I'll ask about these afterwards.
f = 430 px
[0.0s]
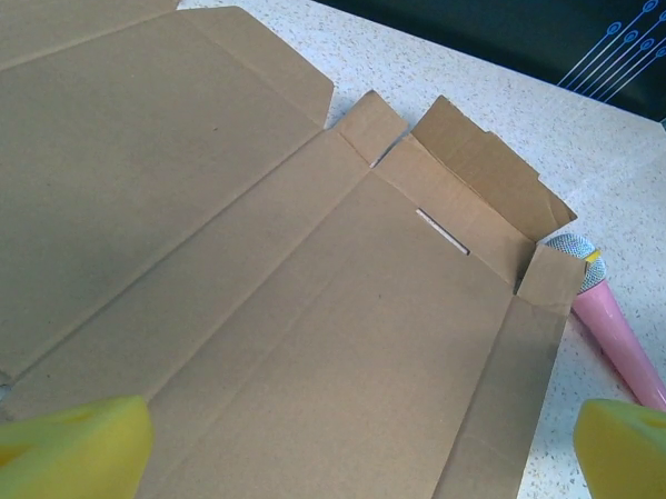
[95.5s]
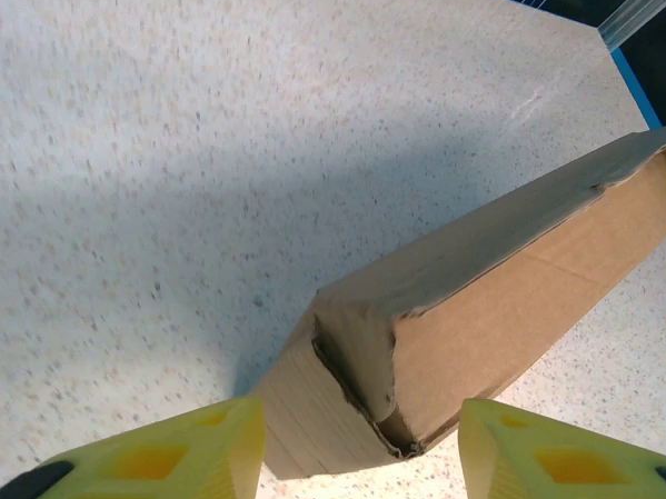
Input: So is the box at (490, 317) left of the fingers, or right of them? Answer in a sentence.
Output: I'd say right.
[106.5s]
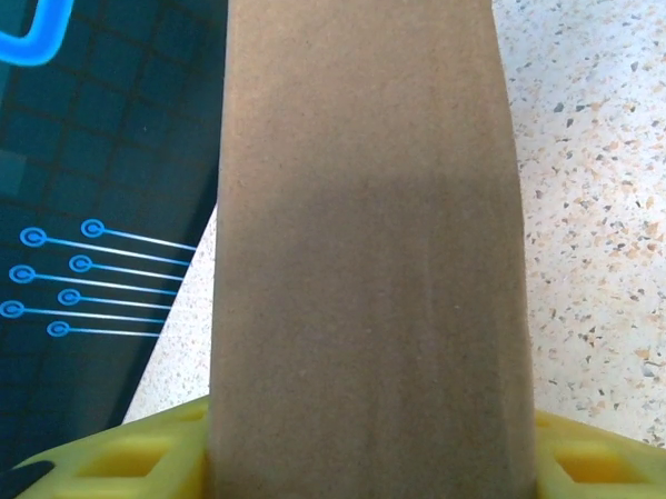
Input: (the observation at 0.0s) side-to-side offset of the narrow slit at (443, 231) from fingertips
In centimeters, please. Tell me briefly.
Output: Best guess: 6.8 cm to the right.
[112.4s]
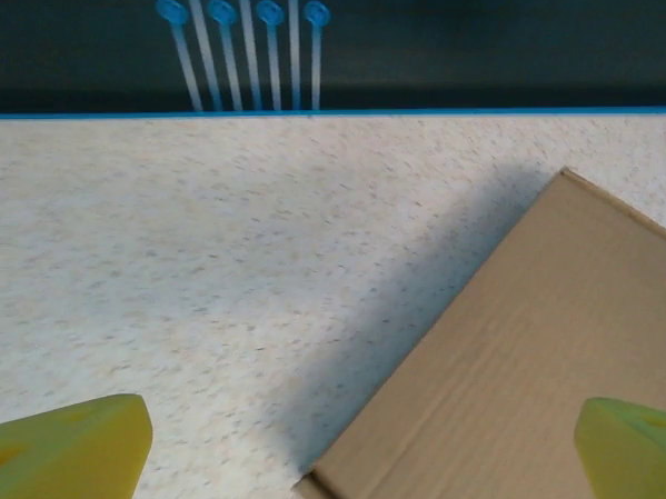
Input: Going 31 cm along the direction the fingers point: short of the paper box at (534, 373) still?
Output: no
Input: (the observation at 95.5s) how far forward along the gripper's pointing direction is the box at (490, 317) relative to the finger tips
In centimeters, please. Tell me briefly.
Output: Looks like 5.8 cm.
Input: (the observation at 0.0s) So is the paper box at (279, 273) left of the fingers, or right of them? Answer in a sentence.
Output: It's left for the paper box at (279, 273).
